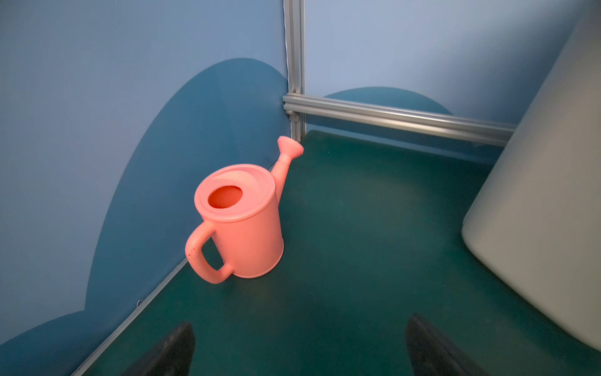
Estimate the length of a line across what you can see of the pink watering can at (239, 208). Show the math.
True span ≈ 9.6 cm
Edge pixels: (194, 199), (278, 216)
Span in pixels = √((278 − 194)² + (216 − 199)²) = 86 px
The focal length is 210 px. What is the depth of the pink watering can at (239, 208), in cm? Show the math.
Distance = focal length × true span / span in pixels = 210 × 9.6 / 86 = 23.4 cm
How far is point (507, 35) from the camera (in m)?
0.328
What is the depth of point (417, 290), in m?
0.276
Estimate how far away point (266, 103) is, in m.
0.459
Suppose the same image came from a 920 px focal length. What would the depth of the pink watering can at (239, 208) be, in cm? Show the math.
Distance = focal length × true span / span in pixels = 920 × 9.6 / 86 = 102.7 cm
